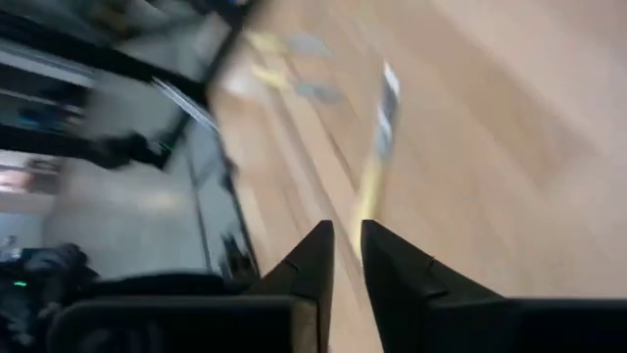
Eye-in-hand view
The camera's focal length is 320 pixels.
Prompt: Sideways adjustment for the knife near (377,147)? Measure in centimeters.
Response: right by 6.2

Prompt: How far away from the viewer does the knife near (377,147) sit? Measure in centimeters. Leave out the unit.
Response: 37.1

